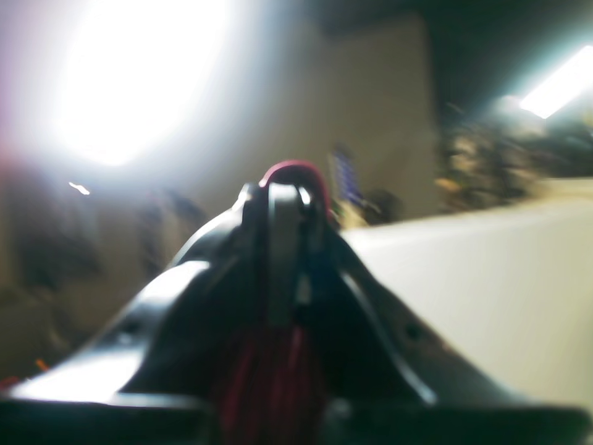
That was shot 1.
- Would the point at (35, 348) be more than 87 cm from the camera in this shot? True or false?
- True
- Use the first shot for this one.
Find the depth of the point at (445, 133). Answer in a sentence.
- The point at (445, 133) sits about 237 cm away.
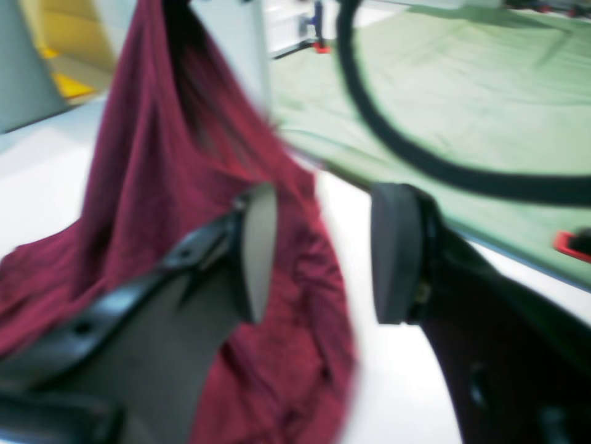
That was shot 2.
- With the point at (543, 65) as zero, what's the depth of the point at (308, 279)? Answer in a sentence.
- My estimate is -29 cm.
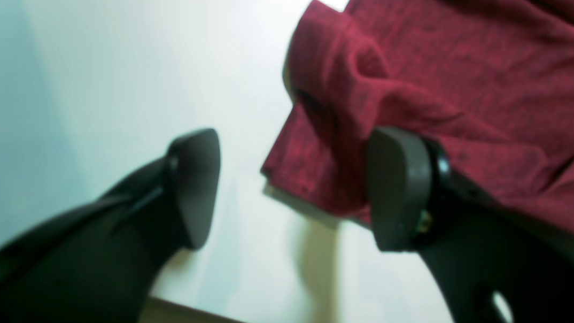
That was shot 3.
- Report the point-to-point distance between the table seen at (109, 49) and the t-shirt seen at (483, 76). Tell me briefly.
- Somewhere around 19 cm.
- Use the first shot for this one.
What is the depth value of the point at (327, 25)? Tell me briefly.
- Roughly 229 cm.
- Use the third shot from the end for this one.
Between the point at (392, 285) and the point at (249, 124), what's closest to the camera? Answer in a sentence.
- The point at (392, 285) is nearer the lens.
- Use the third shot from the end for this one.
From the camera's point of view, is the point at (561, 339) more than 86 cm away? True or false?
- False
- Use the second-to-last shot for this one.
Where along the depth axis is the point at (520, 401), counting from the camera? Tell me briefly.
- Looks like 6 cm.
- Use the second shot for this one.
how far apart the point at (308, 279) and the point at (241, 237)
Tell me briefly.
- Around 20 cm.
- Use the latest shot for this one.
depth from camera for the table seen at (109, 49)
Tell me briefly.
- Around 13 cm.
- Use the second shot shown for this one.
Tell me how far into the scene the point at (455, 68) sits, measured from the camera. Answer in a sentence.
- It's about 58 cm away.
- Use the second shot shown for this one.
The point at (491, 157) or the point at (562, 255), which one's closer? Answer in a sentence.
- The point at (562, 255) is the nearer one.
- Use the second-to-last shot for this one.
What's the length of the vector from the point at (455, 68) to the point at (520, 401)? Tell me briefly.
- roughly 66 cm
